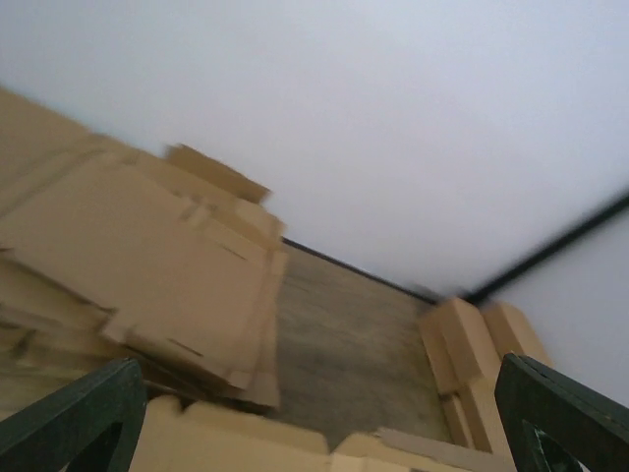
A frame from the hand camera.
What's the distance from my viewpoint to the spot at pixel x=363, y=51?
546 millimetres

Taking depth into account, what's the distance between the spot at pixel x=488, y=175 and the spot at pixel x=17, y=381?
770 millimetres

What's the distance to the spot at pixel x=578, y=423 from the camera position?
66 millimetres

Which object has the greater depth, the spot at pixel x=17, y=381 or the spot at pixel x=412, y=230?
the spot at pixel x=412, y=230

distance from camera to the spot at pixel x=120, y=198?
558 millimetres

